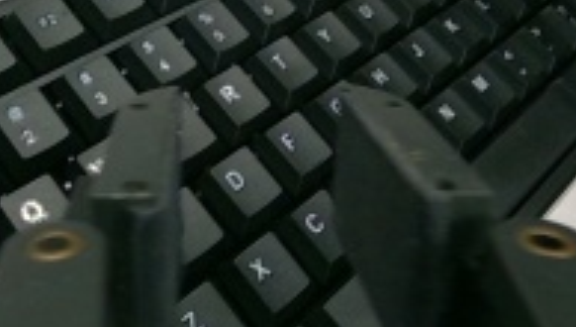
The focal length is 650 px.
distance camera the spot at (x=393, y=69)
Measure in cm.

18.5 cm

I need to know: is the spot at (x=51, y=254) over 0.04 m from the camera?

yes

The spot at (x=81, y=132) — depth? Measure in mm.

143 mm

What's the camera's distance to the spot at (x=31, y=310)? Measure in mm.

60 mm

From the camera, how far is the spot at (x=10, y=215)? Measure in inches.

5.0 in

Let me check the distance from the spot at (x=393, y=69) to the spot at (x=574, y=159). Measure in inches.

2.5 in

